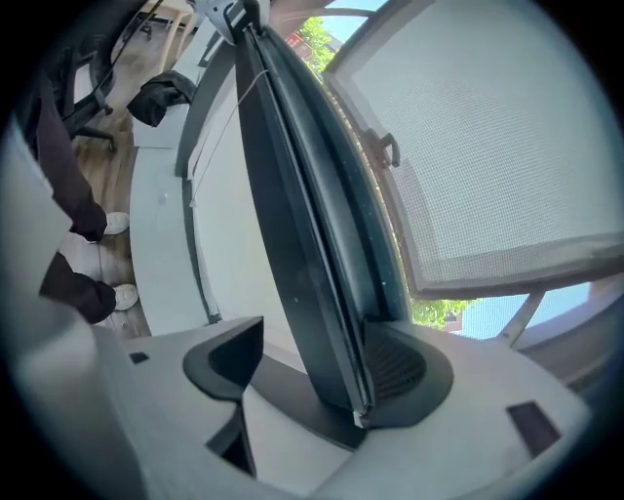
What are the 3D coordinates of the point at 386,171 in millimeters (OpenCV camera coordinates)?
(188, -192, 329)

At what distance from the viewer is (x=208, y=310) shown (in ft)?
2.130

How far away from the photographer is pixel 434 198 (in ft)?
0.885

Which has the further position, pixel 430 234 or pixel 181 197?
pixel 181 197

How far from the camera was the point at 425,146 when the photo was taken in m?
0.248

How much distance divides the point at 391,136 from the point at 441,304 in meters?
0.435

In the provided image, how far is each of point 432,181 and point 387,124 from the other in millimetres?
191

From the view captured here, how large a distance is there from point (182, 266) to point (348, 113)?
3.173ft

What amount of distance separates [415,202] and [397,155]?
126 mm

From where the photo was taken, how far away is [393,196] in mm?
334

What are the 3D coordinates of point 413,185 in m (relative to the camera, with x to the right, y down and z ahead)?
(0.243, -0.149, 0.299)

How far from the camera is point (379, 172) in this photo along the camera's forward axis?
0.336 metres

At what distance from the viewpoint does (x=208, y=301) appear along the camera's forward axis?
662 millimetres

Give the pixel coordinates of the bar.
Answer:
[321,263]

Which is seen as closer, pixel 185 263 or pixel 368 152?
pixel 368 152

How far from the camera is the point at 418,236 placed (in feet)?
1.051

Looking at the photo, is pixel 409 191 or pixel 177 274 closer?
pixel 409 191

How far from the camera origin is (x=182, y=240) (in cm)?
64.7
